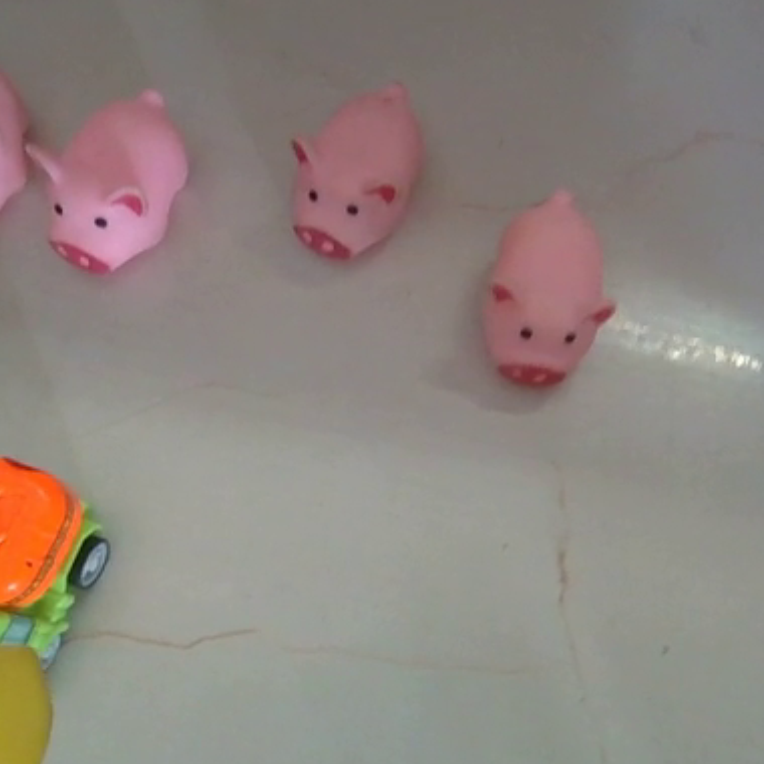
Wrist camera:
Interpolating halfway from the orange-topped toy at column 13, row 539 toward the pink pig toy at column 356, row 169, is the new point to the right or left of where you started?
right

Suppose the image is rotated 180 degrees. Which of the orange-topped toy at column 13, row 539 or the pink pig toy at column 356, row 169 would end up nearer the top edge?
the orange-topped toy

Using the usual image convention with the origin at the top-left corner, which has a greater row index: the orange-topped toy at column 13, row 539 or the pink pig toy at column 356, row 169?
the orange-topped toy

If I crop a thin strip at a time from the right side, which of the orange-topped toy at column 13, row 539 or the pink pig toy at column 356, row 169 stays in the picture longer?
the orange-topped toy

